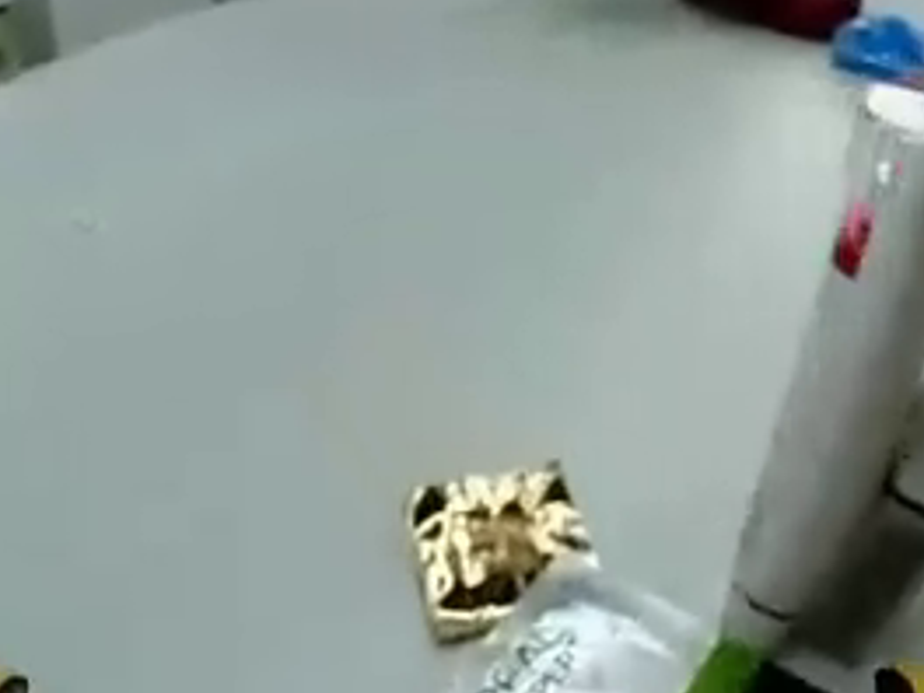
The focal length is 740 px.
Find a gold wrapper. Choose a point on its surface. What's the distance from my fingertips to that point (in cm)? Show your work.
Where the fingertips would meet: pixel (413, 653), depth ≈ 12.4 cm
Gold wrapper: pixel (491, 526), depth ≈ 26.4 cm
Forward = object depth - fingertip depth = 26.4 - 12.4 = 14.0 cm
Right of the fingertips ≈ 2.6 cm
Down from the fingertips ≈ 0.7 cm
Distance = √(forward² + right² + down²) = √(14.0² + 2.6² + 0.7²) = 14.3 cm
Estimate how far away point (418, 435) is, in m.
0.306
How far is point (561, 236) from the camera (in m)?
0.426
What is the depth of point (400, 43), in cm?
78.1
